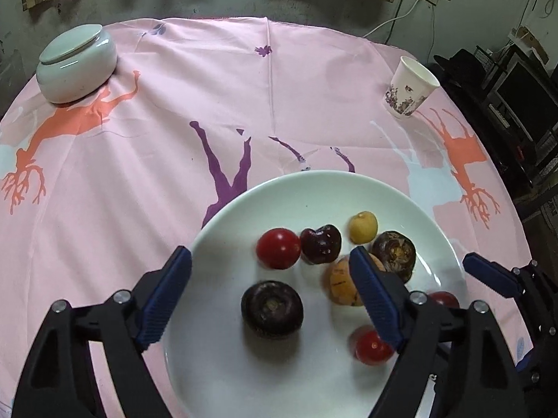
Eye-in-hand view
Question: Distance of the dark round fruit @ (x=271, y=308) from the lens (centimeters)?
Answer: ~14.1cm

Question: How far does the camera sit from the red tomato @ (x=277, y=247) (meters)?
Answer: ~0.161m

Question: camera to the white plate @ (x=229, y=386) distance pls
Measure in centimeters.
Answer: ~12.0cm

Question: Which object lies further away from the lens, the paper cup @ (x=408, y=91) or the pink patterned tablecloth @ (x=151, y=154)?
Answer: the paper cup

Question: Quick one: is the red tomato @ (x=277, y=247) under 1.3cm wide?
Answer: no

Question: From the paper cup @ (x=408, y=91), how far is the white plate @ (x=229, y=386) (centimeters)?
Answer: ~39.2cm

